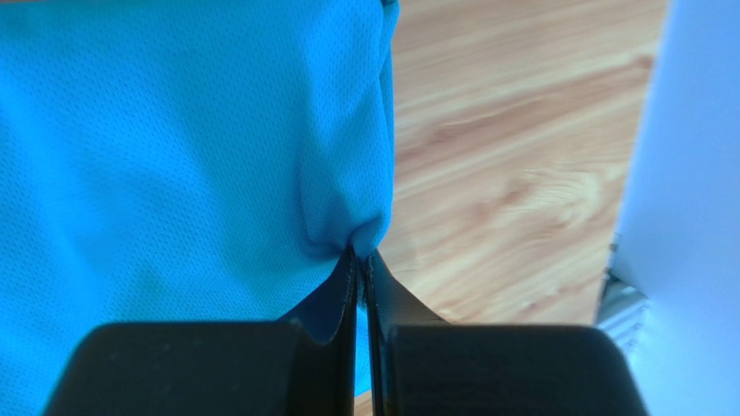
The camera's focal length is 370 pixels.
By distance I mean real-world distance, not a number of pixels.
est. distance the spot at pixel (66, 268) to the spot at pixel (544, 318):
32.5 centimeters.
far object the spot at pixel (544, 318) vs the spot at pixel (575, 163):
The spot at pixel (544, 318).
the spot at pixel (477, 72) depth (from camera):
17.5 centimeters.
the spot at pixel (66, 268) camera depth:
13.8 centimeters.
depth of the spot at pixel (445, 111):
17.9 centimeters.
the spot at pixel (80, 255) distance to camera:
13.8 centimeters.
